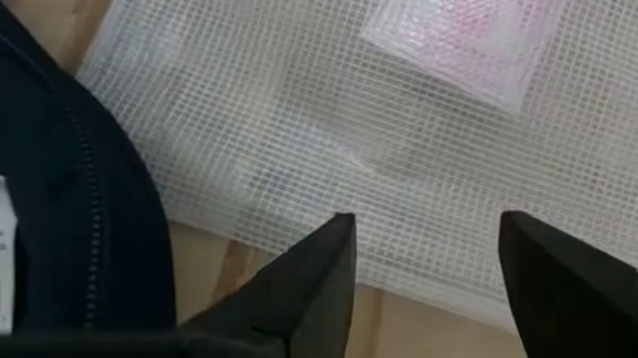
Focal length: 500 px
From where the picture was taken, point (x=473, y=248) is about 18.5cm away.
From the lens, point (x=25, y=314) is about 17.8cm away.
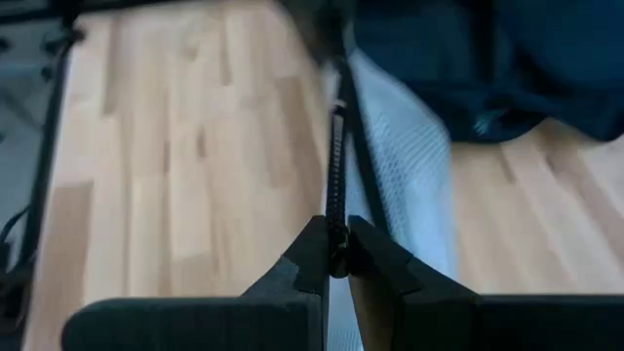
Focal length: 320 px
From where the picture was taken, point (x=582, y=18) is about 34.6cm away.
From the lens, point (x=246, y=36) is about 47.1cm away.
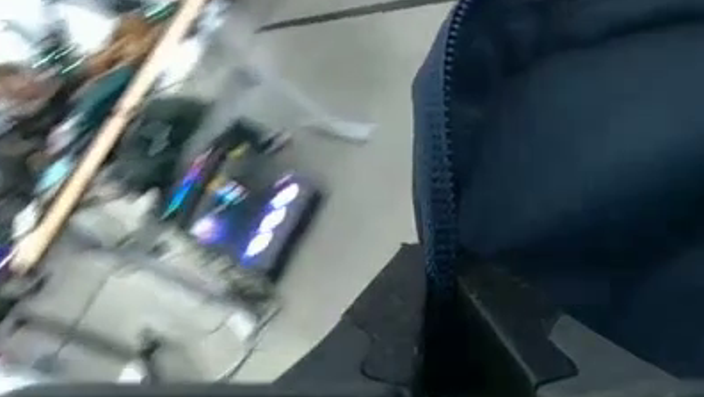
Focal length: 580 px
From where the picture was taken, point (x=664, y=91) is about 15.8cm away.
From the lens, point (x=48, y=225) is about 207.7cm away.
